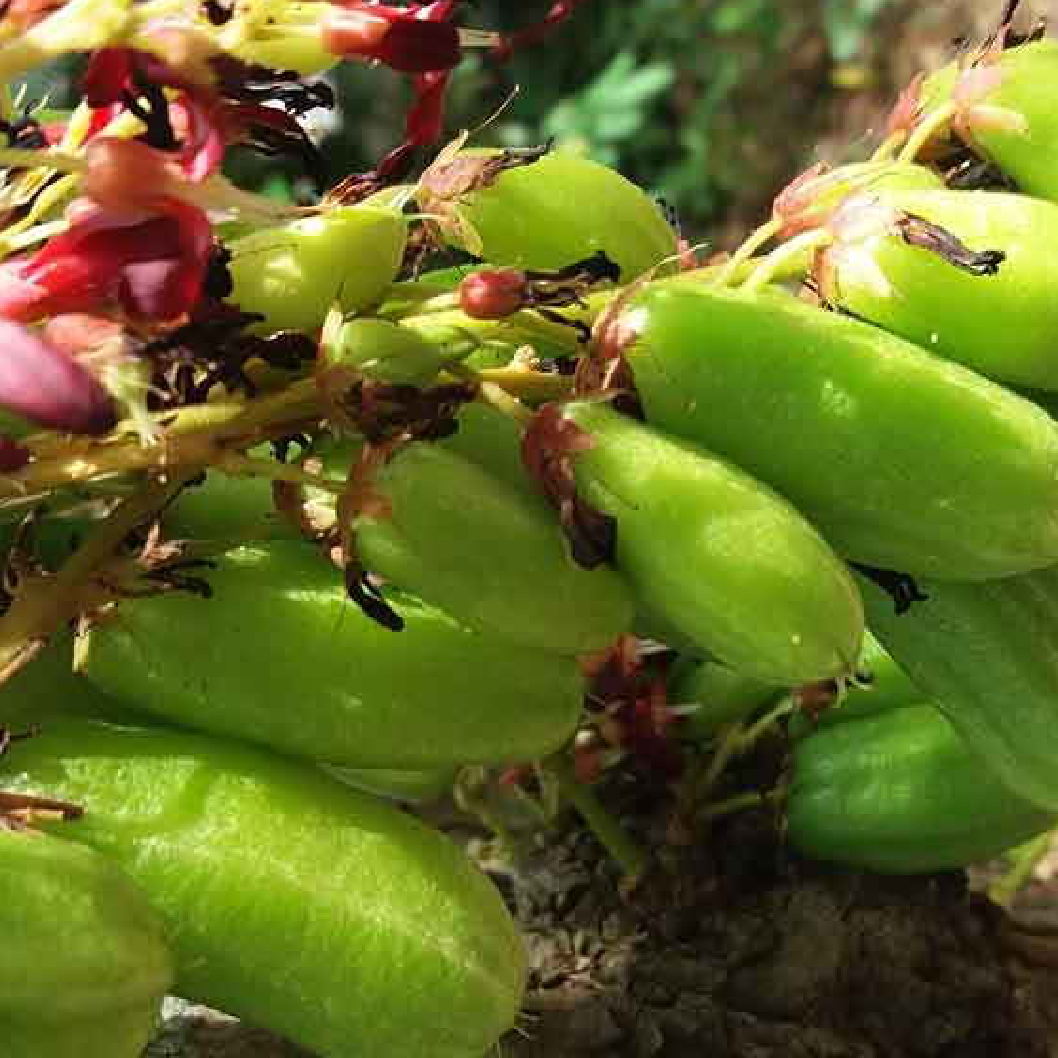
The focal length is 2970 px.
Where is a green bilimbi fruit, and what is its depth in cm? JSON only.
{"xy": [330, 668], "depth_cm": 28.6}
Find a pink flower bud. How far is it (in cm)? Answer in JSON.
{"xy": [31, 375], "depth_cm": 23.4}
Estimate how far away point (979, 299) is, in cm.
28.9
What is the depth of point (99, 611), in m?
0.285
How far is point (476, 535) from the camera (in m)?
0.275
